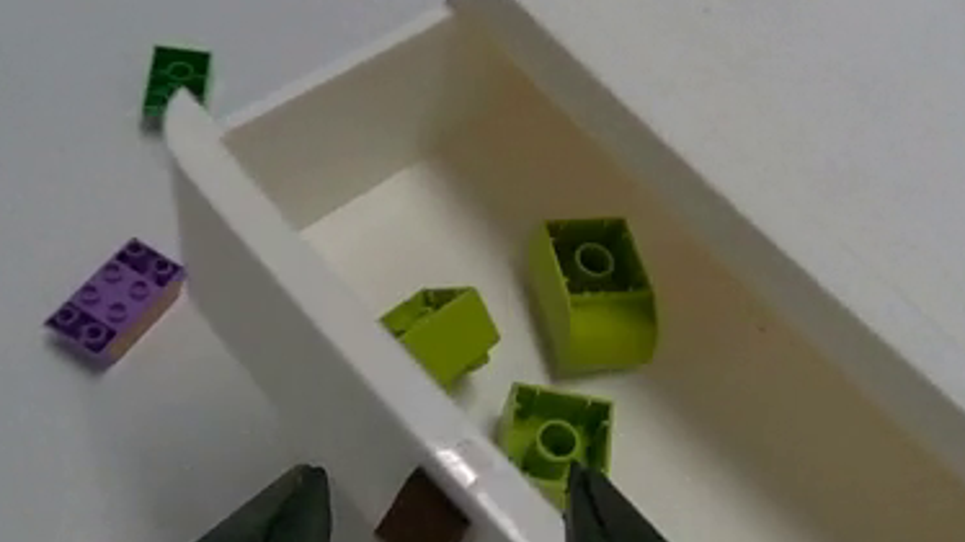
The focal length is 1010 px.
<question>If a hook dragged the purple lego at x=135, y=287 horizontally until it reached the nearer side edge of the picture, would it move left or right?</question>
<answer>left</answer>
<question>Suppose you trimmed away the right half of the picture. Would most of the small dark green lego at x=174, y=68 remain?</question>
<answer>yes</answer>
